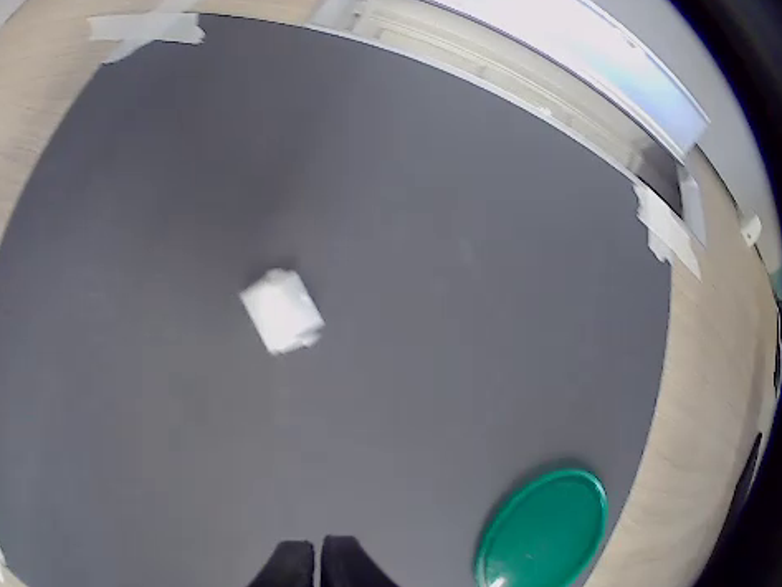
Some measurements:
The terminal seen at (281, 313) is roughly 2.4 centimeters across.
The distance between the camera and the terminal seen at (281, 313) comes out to 18.4 centimeters.
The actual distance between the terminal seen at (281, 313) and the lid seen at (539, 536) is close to 16.9 centimeters.
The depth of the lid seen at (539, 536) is 18.0 centimeters.
